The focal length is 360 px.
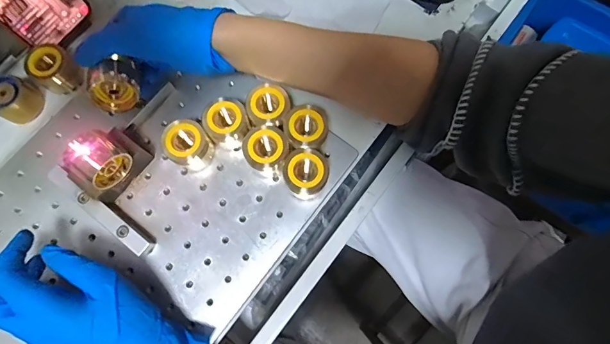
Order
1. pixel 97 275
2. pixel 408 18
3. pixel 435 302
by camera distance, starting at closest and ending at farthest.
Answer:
1. pixel 97 275
2. pixel 408 18
3. pixel 435 302

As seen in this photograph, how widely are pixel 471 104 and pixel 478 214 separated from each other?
253 mm

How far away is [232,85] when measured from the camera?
378 millimetres

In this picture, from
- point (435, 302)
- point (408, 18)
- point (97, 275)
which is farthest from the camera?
point (435, 302)

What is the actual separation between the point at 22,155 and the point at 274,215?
260mm

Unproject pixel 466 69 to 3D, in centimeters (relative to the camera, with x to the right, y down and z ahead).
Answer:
(13.8, -8.7, 31.0)

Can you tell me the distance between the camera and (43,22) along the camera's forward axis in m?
0.367

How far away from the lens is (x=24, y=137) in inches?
14.58

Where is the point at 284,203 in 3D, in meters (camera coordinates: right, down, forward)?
(-0.019, 0.031, 0.350)

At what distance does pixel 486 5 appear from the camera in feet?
1.547

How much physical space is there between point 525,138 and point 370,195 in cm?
15.8

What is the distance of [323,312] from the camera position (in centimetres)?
102.0

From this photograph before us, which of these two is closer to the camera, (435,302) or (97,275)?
(97,275)

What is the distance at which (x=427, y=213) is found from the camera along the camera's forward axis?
481 mm

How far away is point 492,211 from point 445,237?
84 mm

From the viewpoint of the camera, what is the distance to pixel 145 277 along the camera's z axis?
0.334 metres

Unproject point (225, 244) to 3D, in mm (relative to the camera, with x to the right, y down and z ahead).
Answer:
(-74, 68, 340)

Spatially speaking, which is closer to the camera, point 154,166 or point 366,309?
point 154,166

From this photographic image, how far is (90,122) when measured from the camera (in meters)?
0.365

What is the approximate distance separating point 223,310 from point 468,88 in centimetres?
28.5

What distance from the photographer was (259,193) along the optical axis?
351mm

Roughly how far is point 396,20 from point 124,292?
0.375 m

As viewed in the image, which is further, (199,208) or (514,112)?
(199,208)
